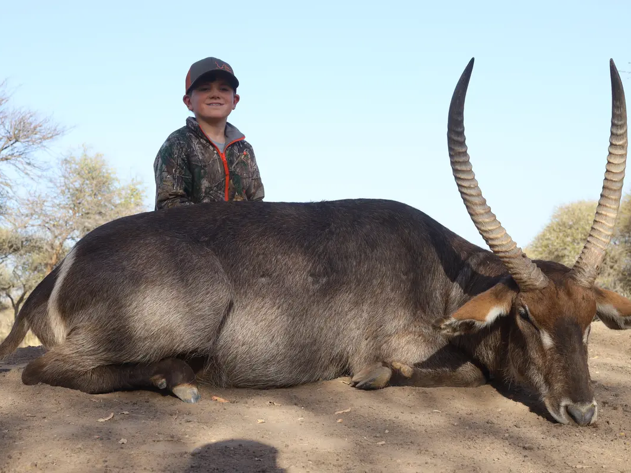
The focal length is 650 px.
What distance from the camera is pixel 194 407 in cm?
393

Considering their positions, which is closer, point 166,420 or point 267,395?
point 166,420

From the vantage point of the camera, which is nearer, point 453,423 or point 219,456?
point 219,456

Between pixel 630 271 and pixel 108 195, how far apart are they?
17.5m

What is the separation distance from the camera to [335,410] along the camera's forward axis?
4.01m

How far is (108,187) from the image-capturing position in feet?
79.7

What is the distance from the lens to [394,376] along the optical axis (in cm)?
454

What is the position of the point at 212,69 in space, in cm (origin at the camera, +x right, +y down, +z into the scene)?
(-99, -160, 625)

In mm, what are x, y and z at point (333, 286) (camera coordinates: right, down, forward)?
(127, 357, 4669)

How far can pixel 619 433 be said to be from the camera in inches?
148

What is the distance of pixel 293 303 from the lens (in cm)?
455

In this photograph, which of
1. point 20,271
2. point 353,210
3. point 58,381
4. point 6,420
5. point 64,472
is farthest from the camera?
point 20,271

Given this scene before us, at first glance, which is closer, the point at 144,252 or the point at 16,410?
the point at 16,410

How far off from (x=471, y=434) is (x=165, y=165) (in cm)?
377

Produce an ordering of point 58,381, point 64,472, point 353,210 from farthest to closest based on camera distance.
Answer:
point 353,210
point 58,381
point 64,472

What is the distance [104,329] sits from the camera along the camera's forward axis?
13.5ft

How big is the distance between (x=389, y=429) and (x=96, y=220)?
20.7 metres

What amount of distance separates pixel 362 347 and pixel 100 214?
20273 millimetres

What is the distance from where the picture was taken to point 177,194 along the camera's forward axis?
6067 mm

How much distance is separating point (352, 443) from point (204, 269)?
1.63m

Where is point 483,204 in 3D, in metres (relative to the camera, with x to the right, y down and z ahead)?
(1.09, -0.21, 4.24)

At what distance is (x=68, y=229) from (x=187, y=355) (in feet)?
63.6

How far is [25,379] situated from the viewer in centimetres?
410
